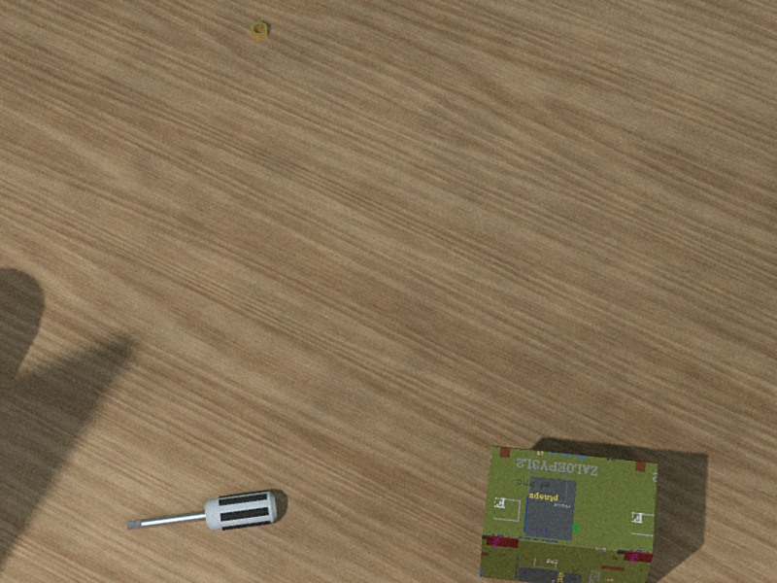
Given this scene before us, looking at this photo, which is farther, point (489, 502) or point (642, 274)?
point (642, 274)

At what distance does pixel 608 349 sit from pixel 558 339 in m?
0.036

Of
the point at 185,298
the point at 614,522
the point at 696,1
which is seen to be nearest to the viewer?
the point at 614,522

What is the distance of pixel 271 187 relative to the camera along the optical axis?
4.437ft

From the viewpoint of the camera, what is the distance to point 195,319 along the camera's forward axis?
4.262 ft

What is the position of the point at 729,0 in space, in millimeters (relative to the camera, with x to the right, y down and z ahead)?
(272, -232, 1427)

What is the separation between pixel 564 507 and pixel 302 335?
25.4 cm

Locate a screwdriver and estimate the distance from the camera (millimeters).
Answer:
[222, 513], 1203 millimeters

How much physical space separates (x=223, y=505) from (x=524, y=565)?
0.206 meters

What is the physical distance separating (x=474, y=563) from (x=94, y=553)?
0.258m

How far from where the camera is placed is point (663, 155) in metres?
1.357

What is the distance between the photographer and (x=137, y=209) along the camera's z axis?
1.346m

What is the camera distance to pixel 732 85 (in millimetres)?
1387

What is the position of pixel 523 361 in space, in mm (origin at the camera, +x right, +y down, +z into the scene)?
(96, 50, 1276)

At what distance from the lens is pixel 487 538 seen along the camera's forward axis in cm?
113.5

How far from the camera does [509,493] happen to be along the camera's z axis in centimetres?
114.5

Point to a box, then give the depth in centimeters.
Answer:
(567, 518), 113.6 centimeters

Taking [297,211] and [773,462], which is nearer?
[773,462]

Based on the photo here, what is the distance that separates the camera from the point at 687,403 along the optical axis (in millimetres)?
1257
